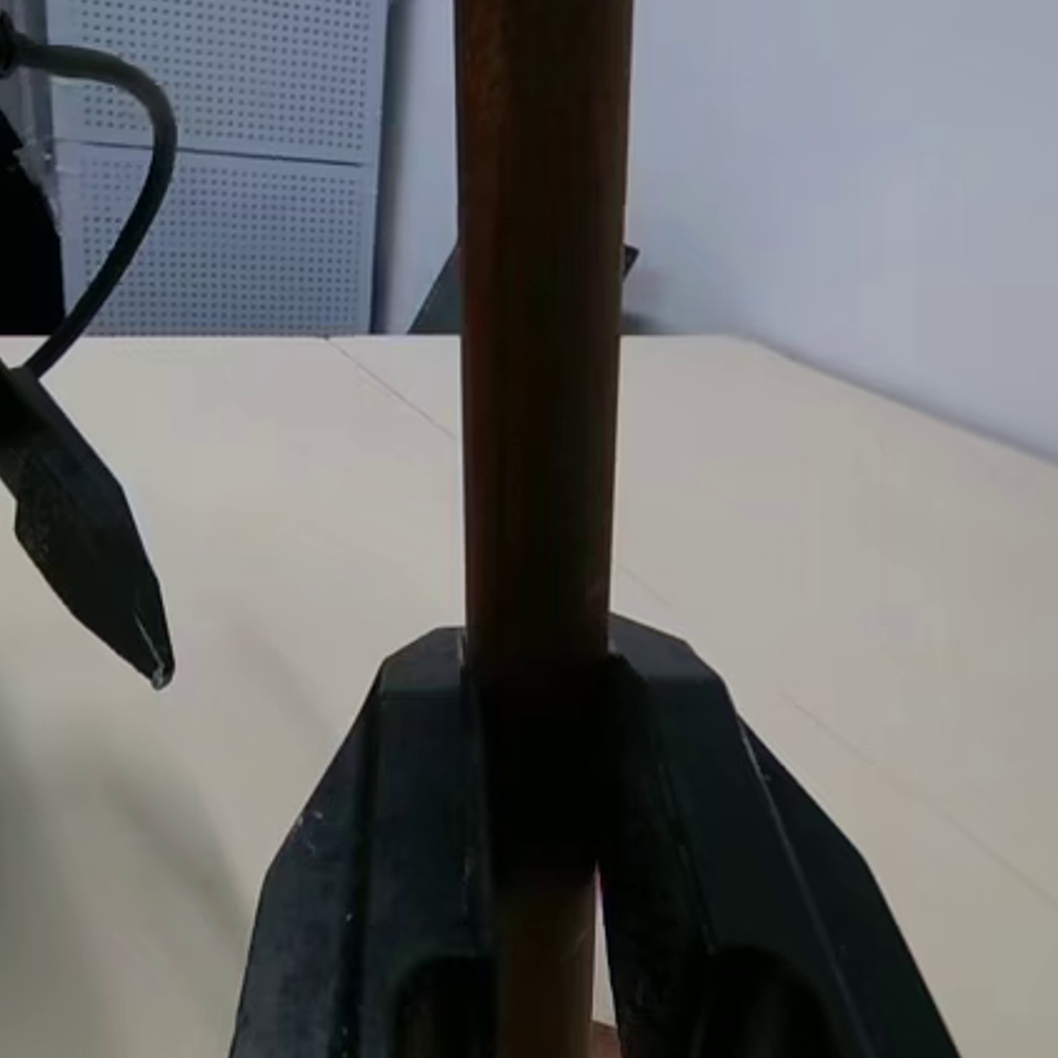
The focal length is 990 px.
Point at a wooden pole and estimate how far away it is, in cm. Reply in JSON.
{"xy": [544, 28], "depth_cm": 6.5}
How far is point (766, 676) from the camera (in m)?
0.34
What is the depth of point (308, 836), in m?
0.07
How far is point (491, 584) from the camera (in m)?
0.08
